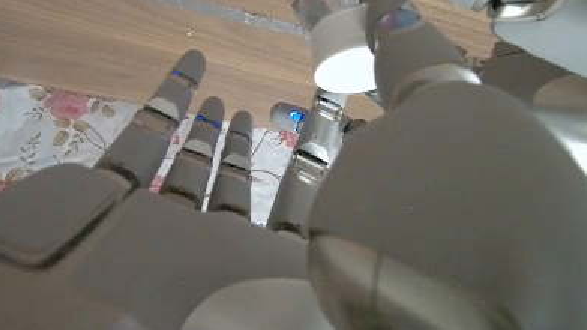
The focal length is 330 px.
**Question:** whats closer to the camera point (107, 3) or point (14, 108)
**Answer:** Point (107, 3).

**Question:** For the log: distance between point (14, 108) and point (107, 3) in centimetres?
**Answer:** About 29.0cm.

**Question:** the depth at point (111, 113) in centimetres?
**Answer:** About 50.5cm.

